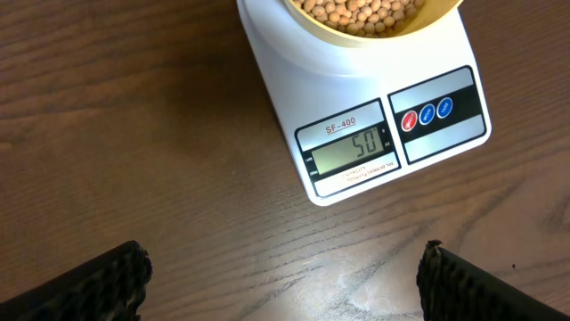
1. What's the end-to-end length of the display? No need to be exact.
approx. 51 mm
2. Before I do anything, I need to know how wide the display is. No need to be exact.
approx. 18 mm
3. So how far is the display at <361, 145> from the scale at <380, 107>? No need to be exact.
approx. 31 mm
